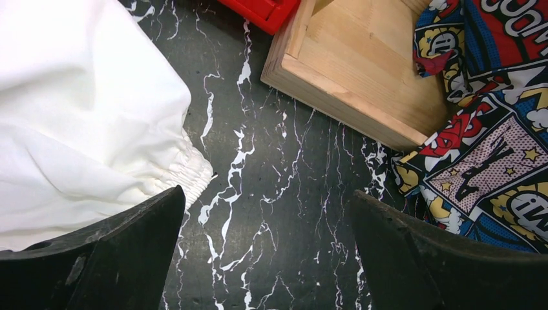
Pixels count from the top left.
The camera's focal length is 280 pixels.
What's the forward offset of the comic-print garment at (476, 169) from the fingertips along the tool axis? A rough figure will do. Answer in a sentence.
The remaining forward travel before the fingers are even with the comic-print garment at (476, 169) is 17 cm.
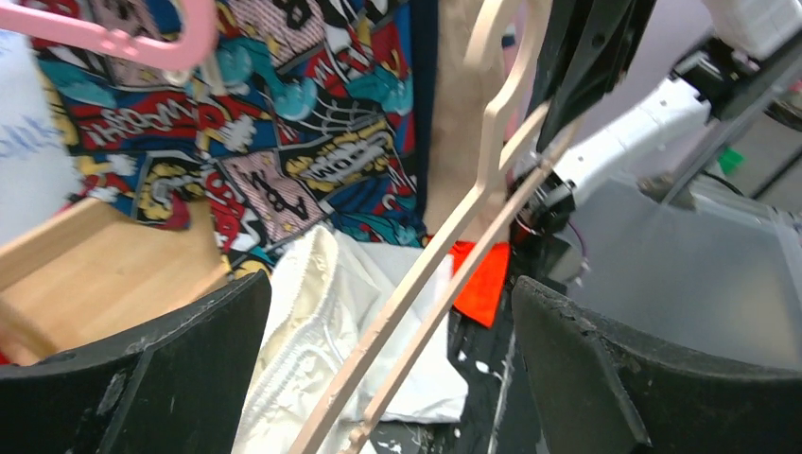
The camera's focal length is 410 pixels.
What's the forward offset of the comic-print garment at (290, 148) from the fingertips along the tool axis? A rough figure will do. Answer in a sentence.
The remaining forward travel before the fingers are even with the comic-print garment at (290, 148) is 33 cm.
